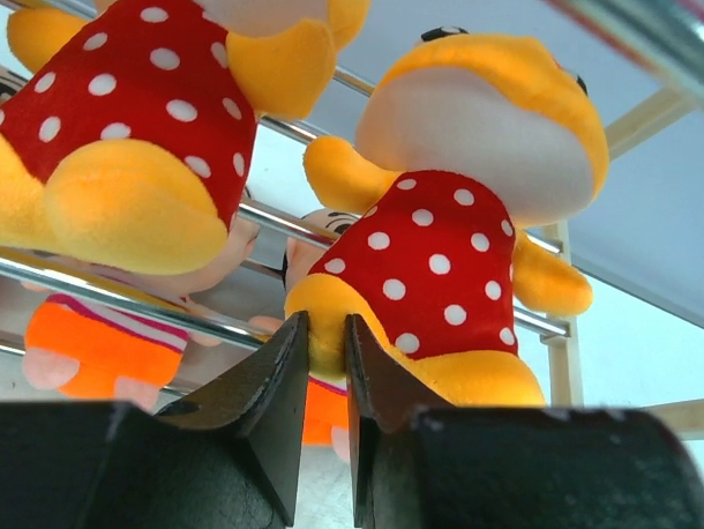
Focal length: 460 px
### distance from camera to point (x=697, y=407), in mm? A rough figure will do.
186 millimetres

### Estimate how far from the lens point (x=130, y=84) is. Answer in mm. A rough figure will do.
132 millimetres

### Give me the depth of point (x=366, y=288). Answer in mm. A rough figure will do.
163 millimetres

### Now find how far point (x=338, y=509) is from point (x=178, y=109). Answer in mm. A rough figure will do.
328 millimetres

